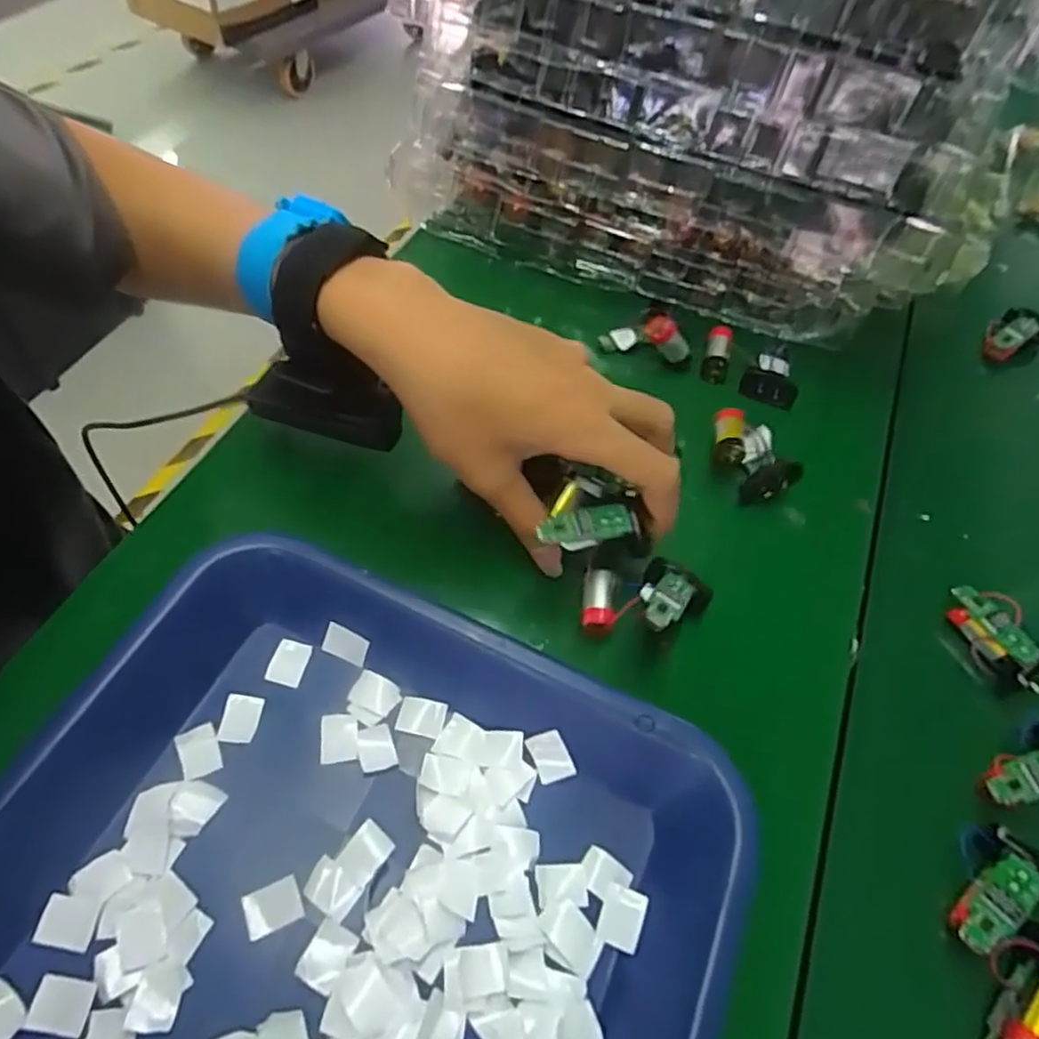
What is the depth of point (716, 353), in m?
0.43
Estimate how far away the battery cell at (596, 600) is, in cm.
32.6
